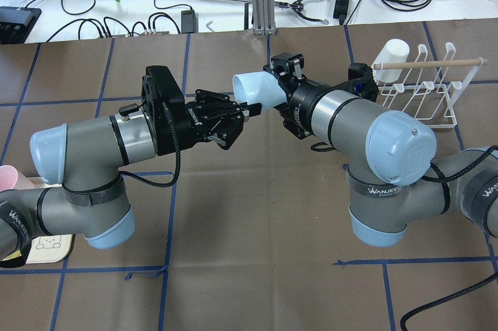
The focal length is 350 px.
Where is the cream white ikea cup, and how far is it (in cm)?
(395, 50), 81.7 cm
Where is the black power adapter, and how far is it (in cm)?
(341, 4), 119.1 cm
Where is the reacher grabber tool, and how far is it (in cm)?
(296, 4), 121.6 cm
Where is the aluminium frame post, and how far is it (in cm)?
(264, 24), 103.6 cm
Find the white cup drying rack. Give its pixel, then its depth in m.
(447, 100), 0.926 m
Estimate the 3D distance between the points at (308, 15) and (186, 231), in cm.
84.5
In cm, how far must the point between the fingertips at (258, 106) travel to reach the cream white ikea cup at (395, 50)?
42.5
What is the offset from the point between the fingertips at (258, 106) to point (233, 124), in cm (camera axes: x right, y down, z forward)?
-3.8, 3.8, -5.4
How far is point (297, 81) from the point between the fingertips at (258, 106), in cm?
9.3
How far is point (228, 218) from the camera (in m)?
0.837
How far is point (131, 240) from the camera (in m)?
0.830
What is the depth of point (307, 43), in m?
1.048
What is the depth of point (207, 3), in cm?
125.0
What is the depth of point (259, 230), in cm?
82.7
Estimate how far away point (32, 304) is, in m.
0.775
